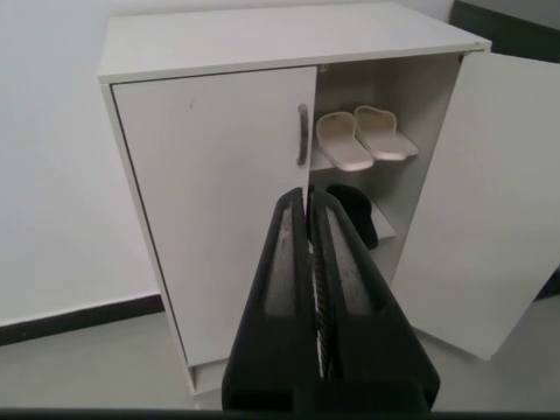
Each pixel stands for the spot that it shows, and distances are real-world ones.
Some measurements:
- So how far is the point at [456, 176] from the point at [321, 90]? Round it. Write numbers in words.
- Thirty centimetres.
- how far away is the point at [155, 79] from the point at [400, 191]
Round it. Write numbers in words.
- Forty-nine centimetres.
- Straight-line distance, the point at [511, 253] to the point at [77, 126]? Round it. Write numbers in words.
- Seventy-five centimetres.
